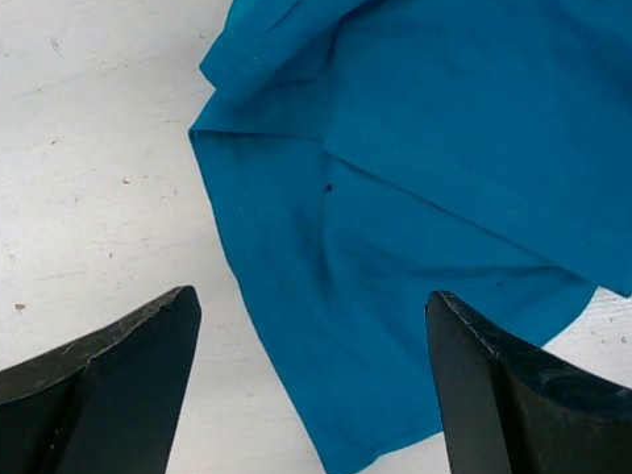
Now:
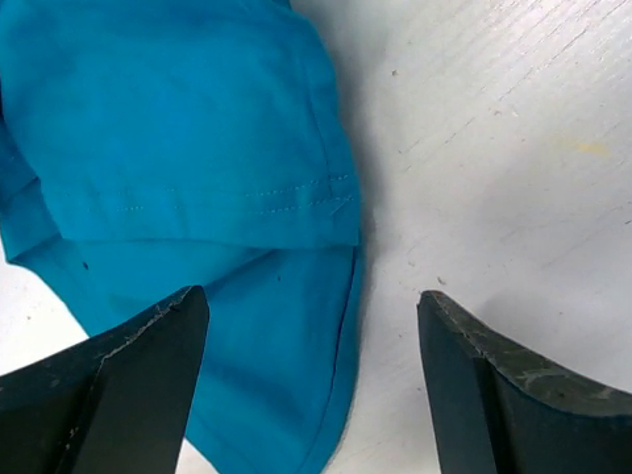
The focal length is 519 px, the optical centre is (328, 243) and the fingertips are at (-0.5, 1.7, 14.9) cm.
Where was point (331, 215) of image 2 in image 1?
[623, 270]
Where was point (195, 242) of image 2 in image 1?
[478, 229]
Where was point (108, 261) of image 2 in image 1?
[362, 197]
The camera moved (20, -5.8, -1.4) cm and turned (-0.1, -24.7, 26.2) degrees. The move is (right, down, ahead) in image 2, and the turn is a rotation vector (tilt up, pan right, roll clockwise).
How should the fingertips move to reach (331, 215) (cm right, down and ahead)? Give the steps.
Match in image 1: (623, 270)
Lens distortion: small
Without the rotation = (623, 270) rotated by (0.1, 24.7, -26.2) degrees = (1008, 18)
Disparity in x = 1008 − 331 = 677 px
Pixels from centre = 1008 − 328 = 680 px
Depth = (focal length × move right − pixels from centre × move ahead) ÷ disparity = (519 × 20 − 680 × (-1.4)) ÷ 677 = (10380 − (-952)) ÷ 677 = 11332 ÷ 677 = 16.7 cm
Right of the camera = (x − centre x) × depth ÷ focal length = (331 − 328) × 16.7 ÷ 519 = 0.1 cm
Down from the camera = (y − centre y) × depth ÷ focal length = (215 − 243) × 16.7 ÷ 519 = -0.9 cm
From the fingertips = (right, down, depth) − fingertips = (0.1, -0.9, 16.7) − (-0.5, 1.7, 14.9) = (0.6, -2.6, 1.8) cm
Would closing now pinch that exact spot? no
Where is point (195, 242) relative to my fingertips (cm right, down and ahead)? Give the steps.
Match in image 1: (478, 229)
Lens distortion: small
Without the rotation = (478, 229) rotated by (0.1, 24.7, -26.2) degrees = (736, 83)
Disparity in x = 736 − 195 = 541 px
Pixels from centre = 736 − 328 = 408 px
Depth = (focal length × move right − pixels from centre × move ahead) ÷ disparity = (519 × 20 − 408 × (-1.4)) ÷ 541 = (10380 − (-571.2)) ÷ 541 = 10951.2 ÷ 541 = 20.2 cm
Right of the camera = (x − centre x) × depth ÷ focal length = (195 − 328) × 20.2 ÷ 519 = -5.2 cm
Down from the camera = (y − centre y) × depth ÷ focal length = (242 − 243) × 20.2 ÷ 519 = 0.0 cm
From the fingertips = (right, down, depth) − fingertips = (-5.2, 0.0, 20.2) − (-0.5, 1.7, 14.9) = (-4.7, -1.7, 5.3) cm
Would closing now pinch that exact spot? no
